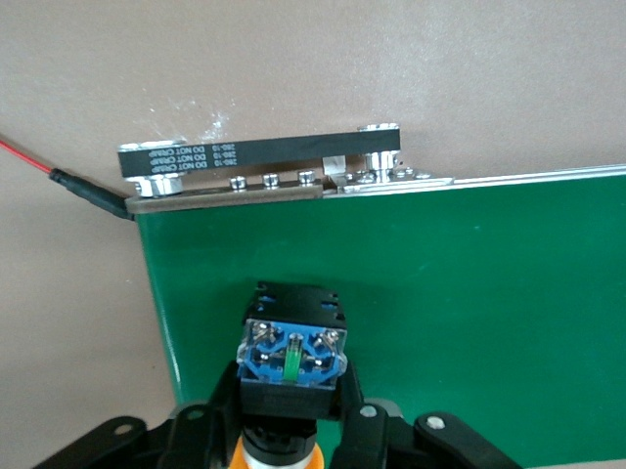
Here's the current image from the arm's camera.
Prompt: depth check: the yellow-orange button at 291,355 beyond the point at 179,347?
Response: Nope.

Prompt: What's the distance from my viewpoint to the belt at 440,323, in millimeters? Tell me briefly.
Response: From the lens, the belt at 440,323 is about 169 millimeters away.

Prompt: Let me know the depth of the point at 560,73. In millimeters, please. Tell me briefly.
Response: The camera is separated from the point at 560,73 by 212 millimeters.

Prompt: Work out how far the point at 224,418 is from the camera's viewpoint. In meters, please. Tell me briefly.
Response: From the viewpoint of this photo, the point at 224,418 is 0.12 meters away.

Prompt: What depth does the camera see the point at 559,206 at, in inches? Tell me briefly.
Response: The point at 559,206 has a depth from the camera of 6 inches.

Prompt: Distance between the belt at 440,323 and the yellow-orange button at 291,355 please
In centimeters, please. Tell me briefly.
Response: The estimated distance from the yellow-orange button at 291,355 to the belt at 440,323 is 7 centimeters.

